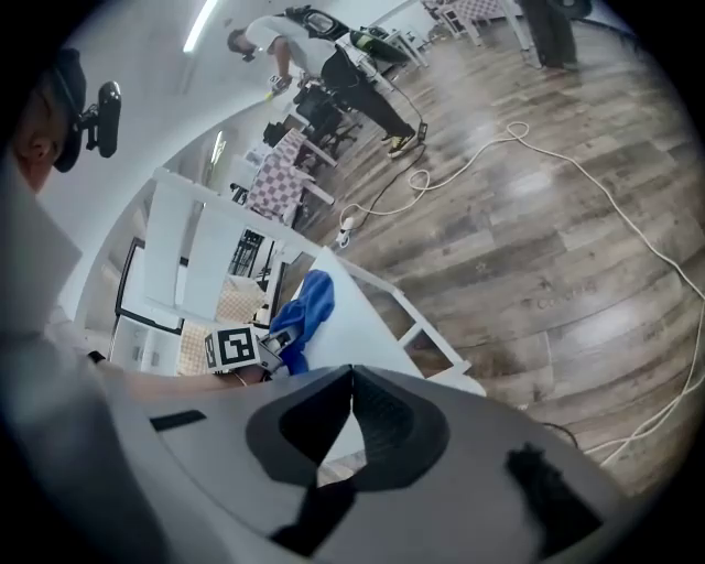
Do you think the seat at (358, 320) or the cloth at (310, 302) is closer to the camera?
The seat is closer.
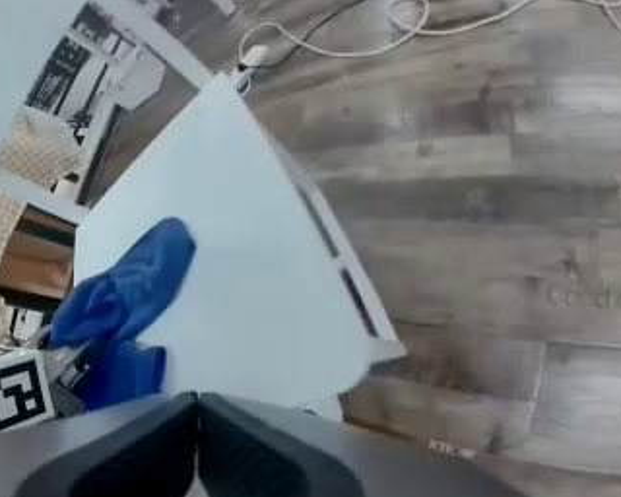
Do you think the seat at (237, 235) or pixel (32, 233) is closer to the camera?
The seat at (237, 235) is closer.
